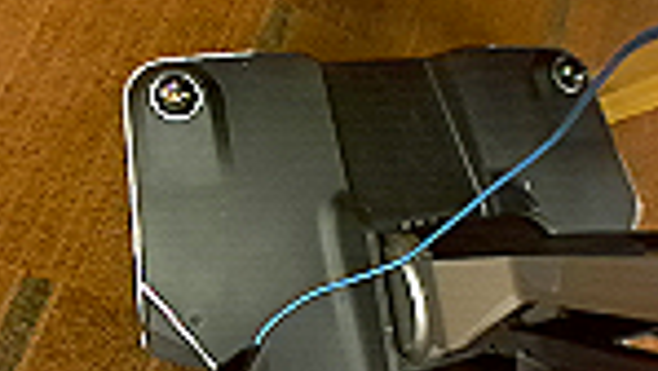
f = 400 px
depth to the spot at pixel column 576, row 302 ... 26.3cm
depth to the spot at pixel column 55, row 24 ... 68.0cm
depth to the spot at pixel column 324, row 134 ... 46.0cm
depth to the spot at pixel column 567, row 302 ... 26.7cm
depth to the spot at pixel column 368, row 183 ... 48.5cm
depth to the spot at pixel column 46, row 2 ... 68.2cm
